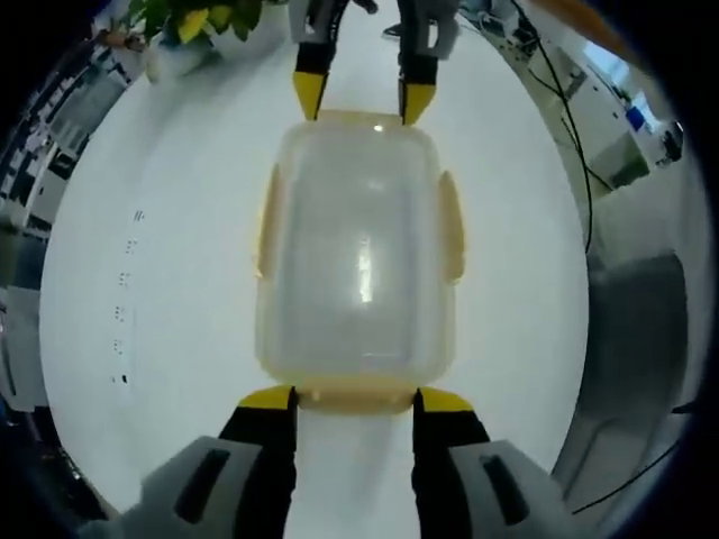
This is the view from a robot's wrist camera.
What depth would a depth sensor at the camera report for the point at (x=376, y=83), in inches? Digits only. 9.7
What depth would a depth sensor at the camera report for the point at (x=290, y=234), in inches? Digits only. 7.0
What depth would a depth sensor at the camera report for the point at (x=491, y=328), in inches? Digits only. 7.5
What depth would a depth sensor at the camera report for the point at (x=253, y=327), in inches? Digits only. 7.4
